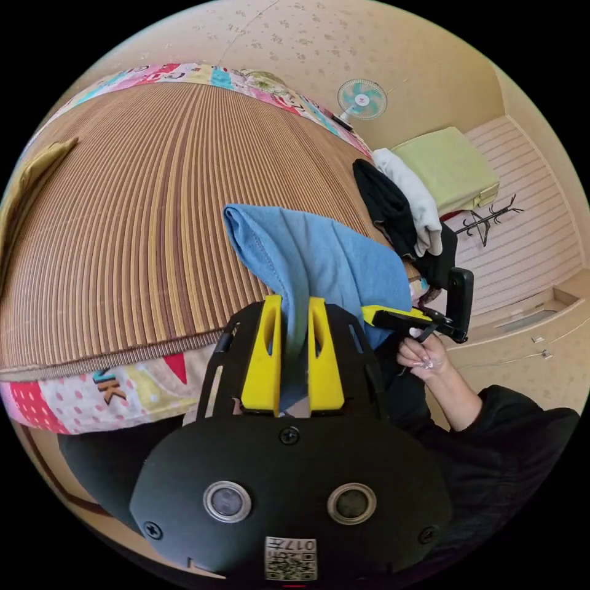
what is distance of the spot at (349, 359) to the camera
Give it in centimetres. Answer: I'd estimate 7.9 centimetres.
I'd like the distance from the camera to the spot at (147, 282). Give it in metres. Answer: Around 0.107 metres.
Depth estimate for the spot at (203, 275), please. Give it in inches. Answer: About 5.4 inches from the camera.
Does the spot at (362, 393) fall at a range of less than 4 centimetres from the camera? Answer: no
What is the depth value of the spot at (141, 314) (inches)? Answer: Looks like 3.9 inches.
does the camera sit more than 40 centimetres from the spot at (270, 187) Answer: no
